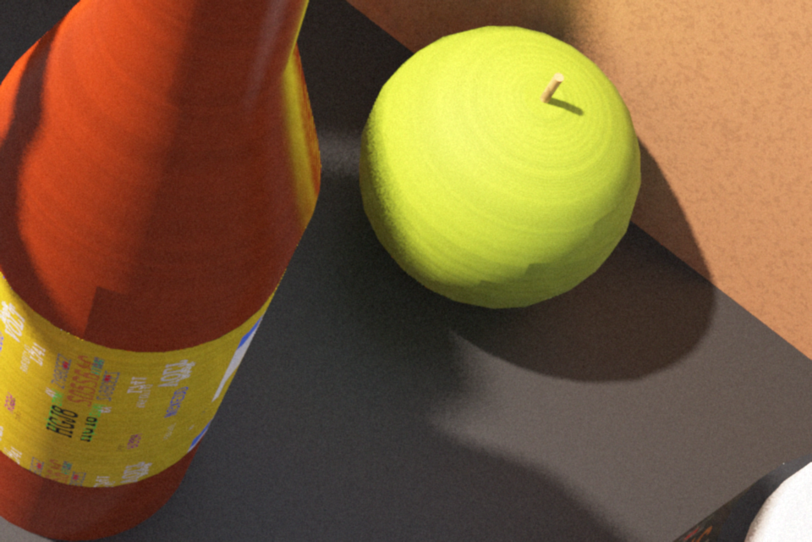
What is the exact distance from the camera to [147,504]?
0.393 m

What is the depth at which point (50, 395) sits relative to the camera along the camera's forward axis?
32.5cm

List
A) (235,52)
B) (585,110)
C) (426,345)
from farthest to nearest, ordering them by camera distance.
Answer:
(426,345) → (585,110) → (235,52)

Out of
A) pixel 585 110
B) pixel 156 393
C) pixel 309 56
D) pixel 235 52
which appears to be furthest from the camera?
pixel 309 56

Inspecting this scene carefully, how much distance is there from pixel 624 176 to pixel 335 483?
109mm

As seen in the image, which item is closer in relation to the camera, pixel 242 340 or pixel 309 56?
pixel 242 340

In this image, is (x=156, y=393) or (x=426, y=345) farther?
(x=426, y=345)

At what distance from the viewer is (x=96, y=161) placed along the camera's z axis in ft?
0.868

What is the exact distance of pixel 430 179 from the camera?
1.345 feet

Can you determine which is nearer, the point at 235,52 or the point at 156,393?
the point at 235,52

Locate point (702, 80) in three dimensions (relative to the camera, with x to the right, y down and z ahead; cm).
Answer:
(7.8, -5.0, 43.4)

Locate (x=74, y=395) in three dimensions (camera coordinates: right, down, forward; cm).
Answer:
(-6.5, 2.4, 32.1)

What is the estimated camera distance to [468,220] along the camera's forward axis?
0.409 meters

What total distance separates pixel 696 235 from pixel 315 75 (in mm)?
121

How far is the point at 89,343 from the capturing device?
300mm

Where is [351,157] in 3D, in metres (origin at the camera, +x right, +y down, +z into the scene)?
(-0.016, -0.033, 0.472)

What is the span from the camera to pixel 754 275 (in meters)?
0.475

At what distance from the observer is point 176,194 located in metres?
0.266

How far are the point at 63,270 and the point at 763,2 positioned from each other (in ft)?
0.665

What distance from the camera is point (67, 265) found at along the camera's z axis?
27.9cm

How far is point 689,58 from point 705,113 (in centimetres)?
1.8

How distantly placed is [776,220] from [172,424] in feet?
0.635

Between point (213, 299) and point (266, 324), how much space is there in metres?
0.153
